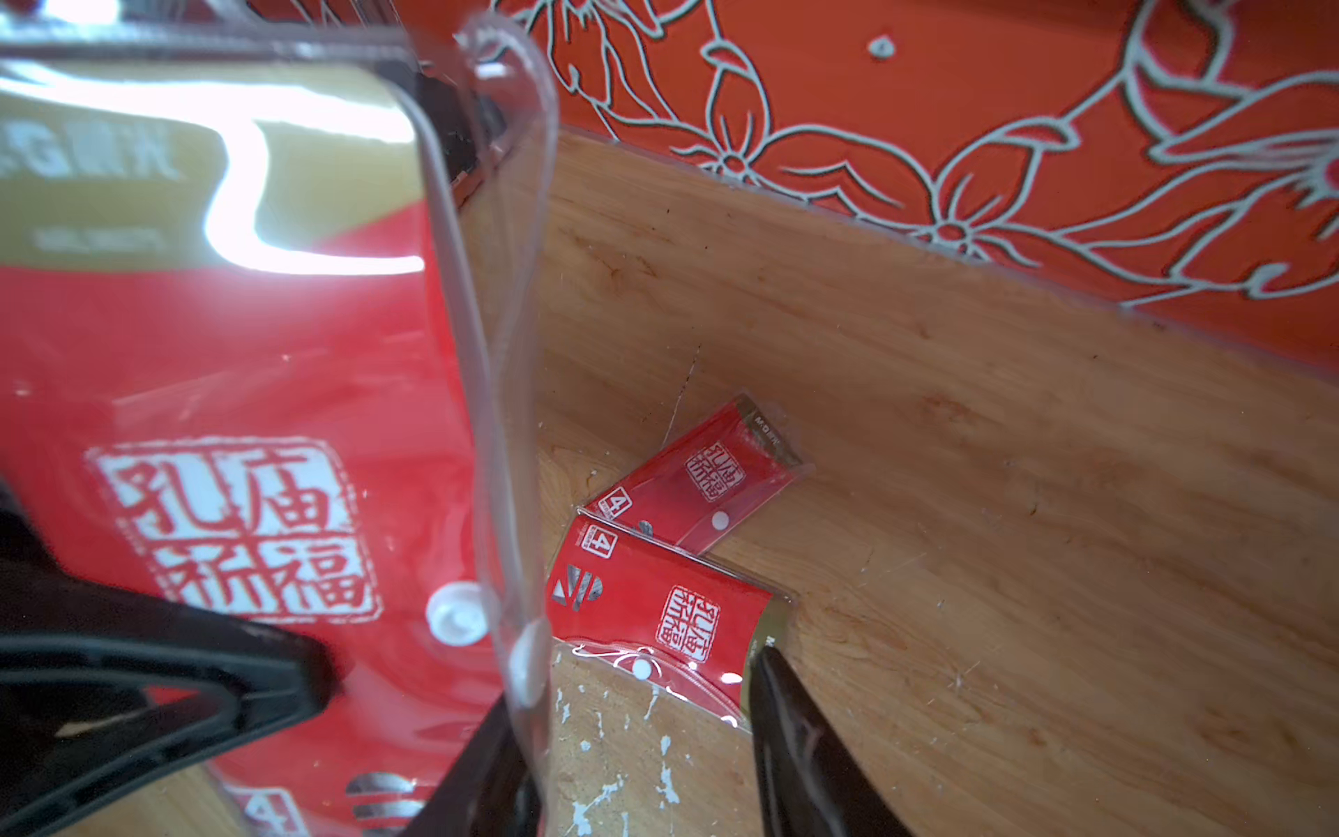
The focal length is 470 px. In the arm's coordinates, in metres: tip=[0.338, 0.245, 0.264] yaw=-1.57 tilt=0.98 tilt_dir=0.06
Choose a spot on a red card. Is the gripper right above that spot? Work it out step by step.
Red card: at (727, 466)
Where the gripper would land: (685, 686)
Error right in the image ≈ 0.037 m
Error up in the image ≈ 0.143 m
Image right, in the arm's axes = (cos(yaw), sin(yaw)) = (cos(-1.57), sin(-1.57)) = (0.001, -1.000)
Image up, in the arm's axes = (-sin(yaw), cos(yaw)) = (1.000, 0.001)
Move = error right × image right + error up × image up = 0.037 × (0.001, -1.000) + 0.143 × (1.000, 0.001) = (0.143, -0.037) m
Goal = tip + move = (0.338, 0.245) + (0.143, -0.037) = (0.481, 0.208) m
Distance to move = √(0.143² + (-0.037)²) = 0.148 m
Lined up (within 0.02 m)? 0.148 ≥ 0.02, so no
